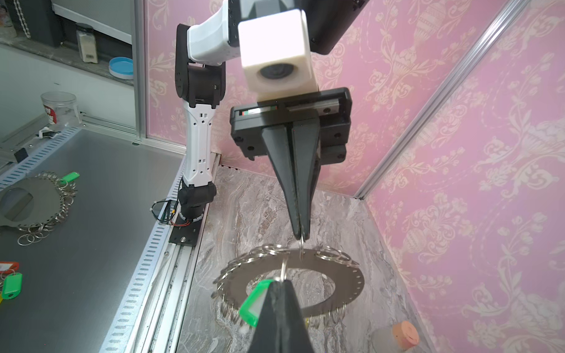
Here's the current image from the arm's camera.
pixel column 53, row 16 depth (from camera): 673 mm.
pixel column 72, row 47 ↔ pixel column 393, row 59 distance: 1132 mm.
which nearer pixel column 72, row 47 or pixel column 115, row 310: Pixel column 115, row 310.
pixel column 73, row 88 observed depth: 731 mm.
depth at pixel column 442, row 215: 719 mm.
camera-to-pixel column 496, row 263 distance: 566 mm.
